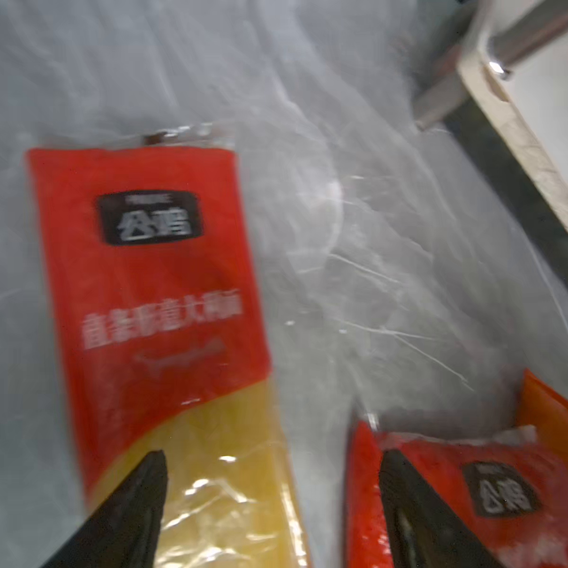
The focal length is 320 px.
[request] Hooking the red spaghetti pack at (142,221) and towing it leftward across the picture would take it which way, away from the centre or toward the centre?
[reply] away from the centre
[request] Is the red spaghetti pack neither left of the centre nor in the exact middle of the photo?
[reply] no
